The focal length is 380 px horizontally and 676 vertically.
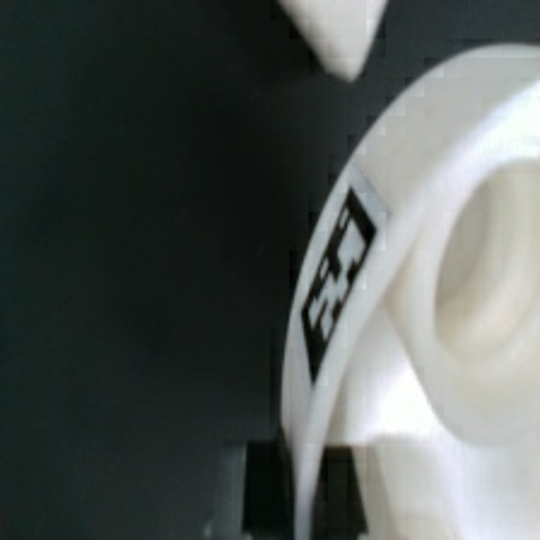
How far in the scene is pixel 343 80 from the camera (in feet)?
0.536

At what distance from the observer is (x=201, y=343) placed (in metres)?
0.155

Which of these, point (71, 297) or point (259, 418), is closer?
point (71, 297)

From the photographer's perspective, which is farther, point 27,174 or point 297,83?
point 297,83

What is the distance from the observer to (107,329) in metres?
0.145

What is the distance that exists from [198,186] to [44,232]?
5.5 cm

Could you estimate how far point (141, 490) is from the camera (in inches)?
5.97

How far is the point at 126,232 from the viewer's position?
14.5 centimetres

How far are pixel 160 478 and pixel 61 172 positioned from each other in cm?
7.5

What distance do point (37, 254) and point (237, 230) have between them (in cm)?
7.3

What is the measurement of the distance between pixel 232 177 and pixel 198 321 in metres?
0.036

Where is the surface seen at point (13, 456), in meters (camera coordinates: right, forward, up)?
(-0.095, 0.139, -0.039)

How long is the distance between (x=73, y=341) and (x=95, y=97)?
0.168 feet

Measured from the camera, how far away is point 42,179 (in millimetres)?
136

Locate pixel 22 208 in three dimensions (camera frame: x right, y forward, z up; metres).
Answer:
(-0.089, 0.135, 0.011)

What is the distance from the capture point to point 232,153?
6.03 inches

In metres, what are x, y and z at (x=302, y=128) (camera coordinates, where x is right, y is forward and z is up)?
(0.012, 0.160, 0.032)

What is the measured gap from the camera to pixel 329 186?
16.5 centimetres

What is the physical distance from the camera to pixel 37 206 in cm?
13.6

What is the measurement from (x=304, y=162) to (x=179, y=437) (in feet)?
0.270
